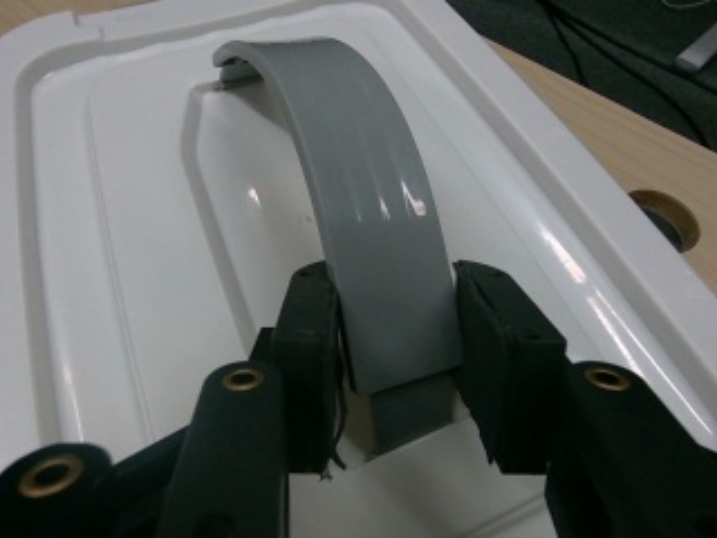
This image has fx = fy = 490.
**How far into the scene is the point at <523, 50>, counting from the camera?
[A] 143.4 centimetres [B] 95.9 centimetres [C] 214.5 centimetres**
A

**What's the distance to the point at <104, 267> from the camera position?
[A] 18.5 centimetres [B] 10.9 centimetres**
A

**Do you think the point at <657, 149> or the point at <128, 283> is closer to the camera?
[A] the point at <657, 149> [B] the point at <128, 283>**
B

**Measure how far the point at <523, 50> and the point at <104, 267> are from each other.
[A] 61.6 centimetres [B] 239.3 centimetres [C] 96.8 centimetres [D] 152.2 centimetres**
D

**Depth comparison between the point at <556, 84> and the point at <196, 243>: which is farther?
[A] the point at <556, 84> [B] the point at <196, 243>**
A

